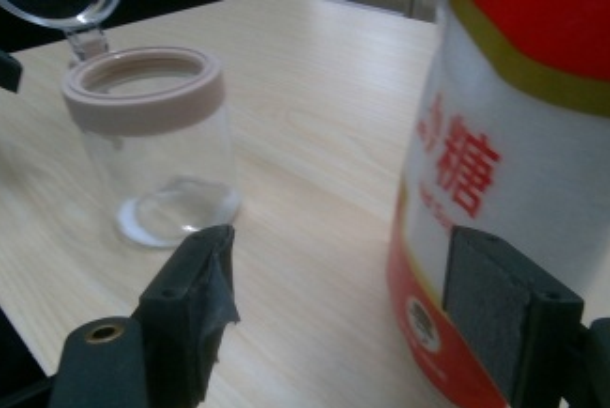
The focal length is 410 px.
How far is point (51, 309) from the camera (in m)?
0.215
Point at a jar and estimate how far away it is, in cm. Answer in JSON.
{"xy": [162, 141], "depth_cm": 19.9}
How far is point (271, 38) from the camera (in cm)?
52.8
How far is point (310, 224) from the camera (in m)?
0.257
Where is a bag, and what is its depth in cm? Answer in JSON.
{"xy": [552, 141], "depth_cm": 9.3}
